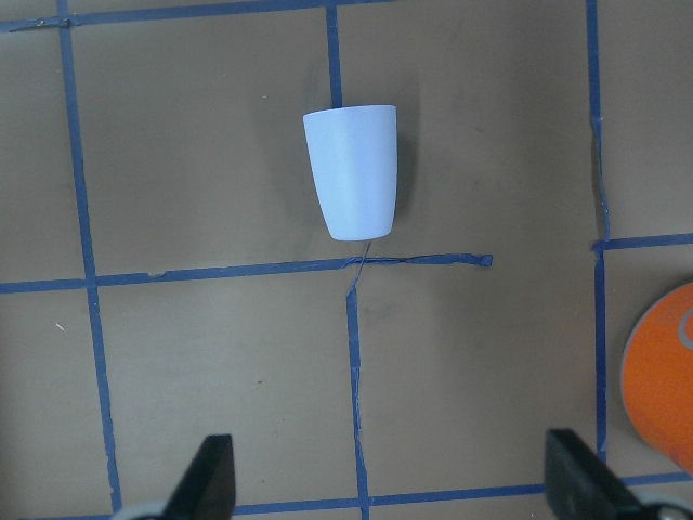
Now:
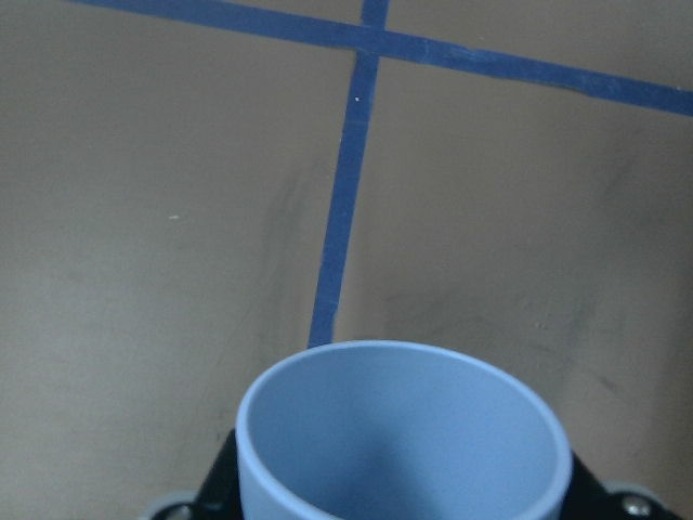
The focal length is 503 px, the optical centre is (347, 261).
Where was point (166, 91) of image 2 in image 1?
[250, 44]
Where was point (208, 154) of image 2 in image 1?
[272, 66]
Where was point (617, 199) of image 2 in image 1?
[459, 42]
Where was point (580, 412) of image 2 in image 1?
[470, 148]
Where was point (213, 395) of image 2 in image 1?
[297, 175]
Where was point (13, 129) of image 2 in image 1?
[191, 75]
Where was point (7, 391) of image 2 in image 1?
[208, 192]
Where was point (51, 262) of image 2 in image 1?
[217, 129]
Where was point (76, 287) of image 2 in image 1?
[229, 138]
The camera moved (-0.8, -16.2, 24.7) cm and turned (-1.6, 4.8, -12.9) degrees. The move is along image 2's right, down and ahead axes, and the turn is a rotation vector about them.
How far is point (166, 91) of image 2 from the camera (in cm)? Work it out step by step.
In image 1: (250, 44)
Lens distortion: small
Without the rotation = (250, 44) rotated by (1.6, -4.8, 12.9) degrees = (259, 2)
Parallax in x = 259 - 166 = 93 px
Pixels from centre = 259 - 347 = -88 px
Depth = (focal length × move right - pixels from centre × move ahead) / parallax = (503 × (-0.8) - (-88) × 24.7) / 93 = (-402.4 - (-2173.6)) / 93 = 1771.2 / 93 = 19.0 cm
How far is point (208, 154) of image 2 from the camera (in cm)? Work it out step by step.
In image 1: (272, 66)
Lens distortion: small
Without the rotation = (272, 66) rotated by (1.6, -4.8, 12.9) degrees = (276, 30)
Parallax in y = 30 - 154 = -124 px
Pixels from centre = 30 - 261 = -231 px
Depth = (focal length × move down - pixels from centre × move ahead) / parallax = (503 × (-16.2) - (-231) × 24.7) / (-124) = (-8148.6 - (-5705.7)) / (-124) = -2442.9 / (-124) = 19.7 cm
